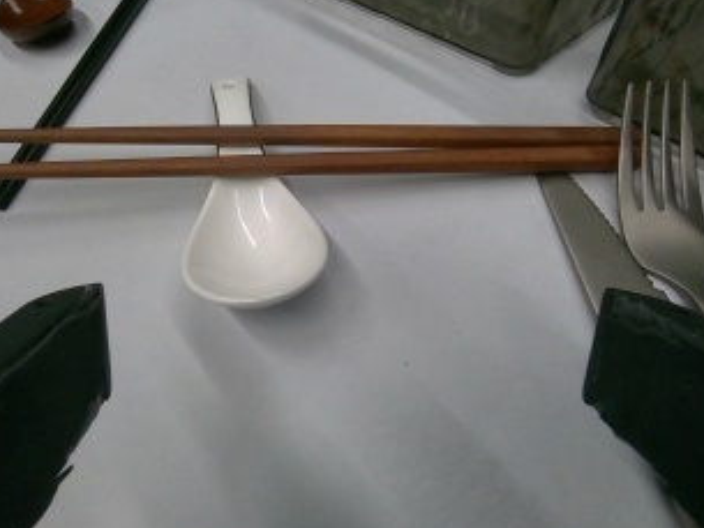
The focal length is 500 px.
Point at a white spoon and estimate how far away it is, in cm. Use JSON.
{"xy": [257, 254], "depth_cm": 15.1}
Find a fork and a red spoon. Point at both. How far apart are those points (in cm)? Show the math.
Fork: at (661, 204), depth ≈ 15.3 cm
Red spoon: at (31, 14), depth ≈ 25.8 cm
Difference in the image plane ≈ 27.3 cm
Depth difference = 25.8 − 15.3 = 10.5 cm
Total distance = √(difference in the image plane² + depth difference²) = √(27.3² + 10.5²) = 29.2 cm
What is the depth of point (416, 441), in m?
0.124
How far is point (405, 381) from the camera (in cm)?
13.4
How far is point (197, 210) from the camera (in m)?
0.181
